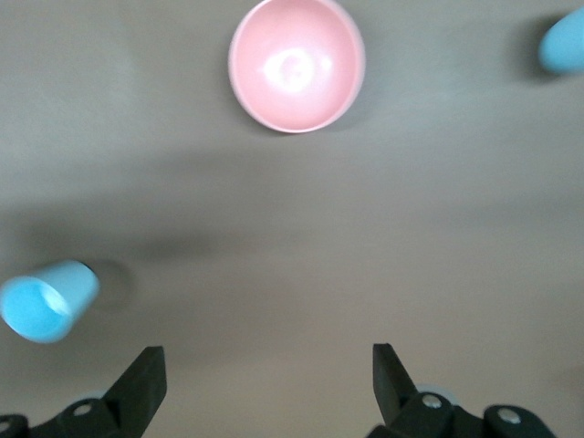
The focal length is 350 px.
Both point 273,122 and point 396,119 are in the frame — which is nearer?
point 273,122

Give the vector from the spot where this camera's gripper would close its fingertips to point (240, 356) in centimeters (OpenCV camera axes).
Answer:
(-6.8, 13.9, 35.2)

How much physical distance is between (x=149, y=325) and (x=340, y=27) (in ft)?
1.496

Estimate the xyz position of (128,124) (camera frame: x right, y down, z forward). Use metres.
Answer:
(-0.203, -0.118, 0.430)

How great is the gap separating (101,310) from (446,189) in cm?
49.9

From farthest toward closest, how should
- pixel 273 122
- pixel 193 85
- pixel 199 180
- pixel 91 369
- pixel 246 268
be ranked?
pixel 91 369
pixel 246 268
pixel 199 180
pixel 193 85
pixel 273 122

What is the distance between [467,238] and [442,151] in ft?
0.398

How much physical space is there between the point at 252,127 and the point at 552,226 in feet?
1.339

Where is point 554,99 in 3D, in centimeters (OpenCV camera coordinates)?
(31.0, -14.4, 41.6)

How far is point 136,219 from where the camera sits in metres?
0.463

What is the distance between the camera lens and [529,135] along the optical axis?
42.7 centimetres

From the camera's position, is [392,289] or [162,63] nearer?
[162,63]

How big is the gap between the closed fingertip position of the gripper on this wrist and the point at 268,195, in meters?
0.303

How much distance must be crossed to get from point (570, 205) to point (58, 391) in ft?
2.540

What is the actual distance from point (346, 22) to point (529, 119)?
254 mm

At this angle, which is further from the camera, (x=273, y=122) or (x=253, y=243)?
(x=253, y=243)

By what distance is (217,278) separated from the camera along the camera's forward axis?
1.586 feet

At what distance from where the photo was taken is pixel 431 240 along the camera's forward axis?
1.522 ft

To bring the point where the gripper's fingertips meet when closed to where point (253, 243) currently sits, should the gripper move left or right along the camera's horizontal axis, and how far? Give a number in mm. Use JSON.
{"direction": "left", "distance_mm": 43}

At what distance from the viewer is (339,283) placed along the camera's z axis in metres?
0.482

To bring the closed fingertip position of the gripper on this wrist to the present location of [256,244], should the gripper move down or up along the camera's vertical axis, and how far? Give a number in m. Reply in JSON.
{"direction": "up", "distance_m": 0.028}

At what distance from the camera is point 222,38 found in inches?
15.87

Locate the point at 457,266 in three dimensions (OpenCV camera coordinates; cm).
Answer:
(22.0, 6.3, 47.4)

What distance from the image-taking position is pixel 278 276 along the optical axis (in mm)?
481

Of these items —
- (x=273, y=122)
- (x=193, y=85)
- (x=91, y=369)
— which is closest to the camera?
(x=273, y=122)

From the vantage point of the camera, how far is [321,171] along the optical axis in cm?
44.3

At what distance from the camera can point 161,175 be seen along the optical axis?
0.447 metres
